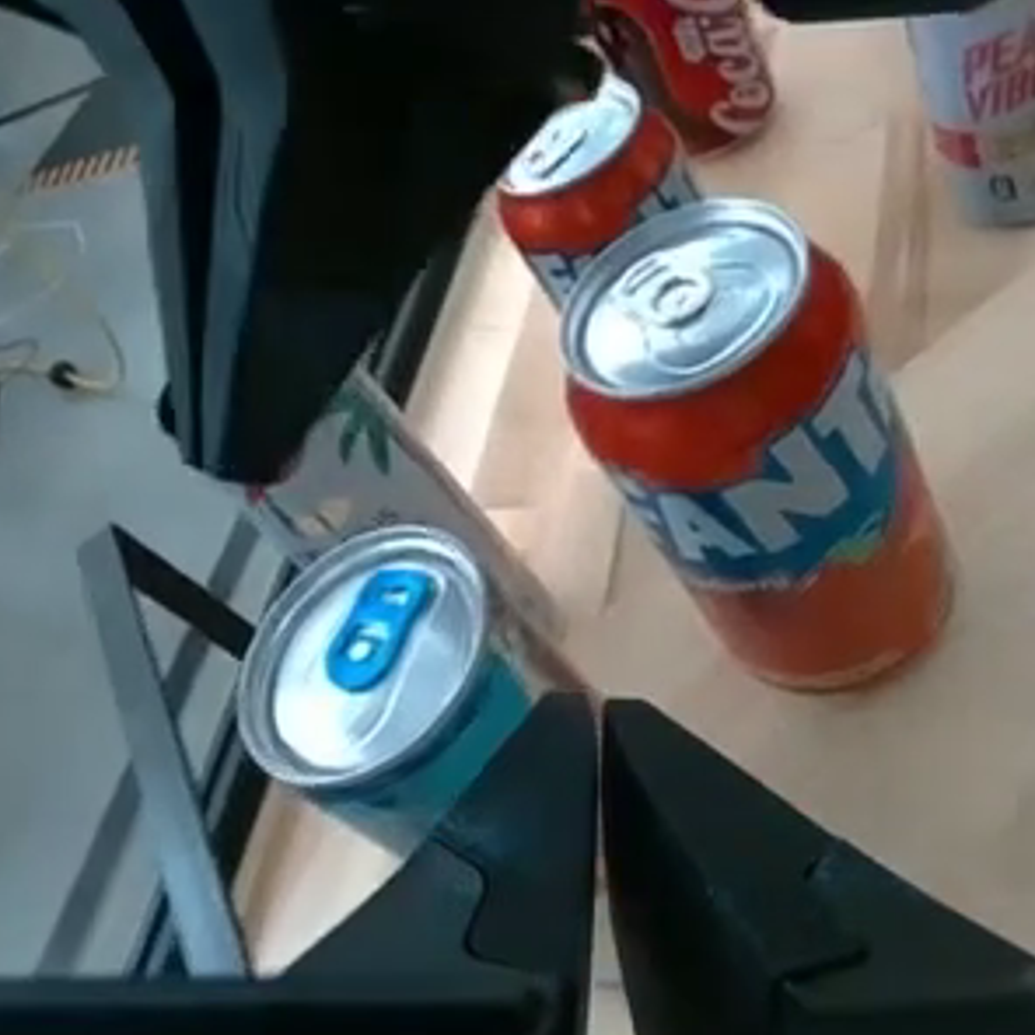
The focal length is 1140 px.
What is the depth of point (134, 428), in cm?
235.1
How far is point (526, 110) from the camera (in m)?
0.167
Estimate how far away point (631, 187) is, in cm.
36.2
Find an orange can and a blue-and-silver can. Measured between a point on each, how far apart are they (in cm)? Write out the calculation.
Orange can: pixel (729, 382), depth ~ 21.5 cm
Blue-and-silver can: pixel (400, 673), depth ~ 18.8 cm
Offset across the image ~ 7.9 cm
Depth offset = 21.5 - 18.8 = 2.7 cm
Straight-line distance = sqrt(offset across the image**2 + depth offset**2) = sqrt(7.9**2 + 2.7**2) = 8.3 cm
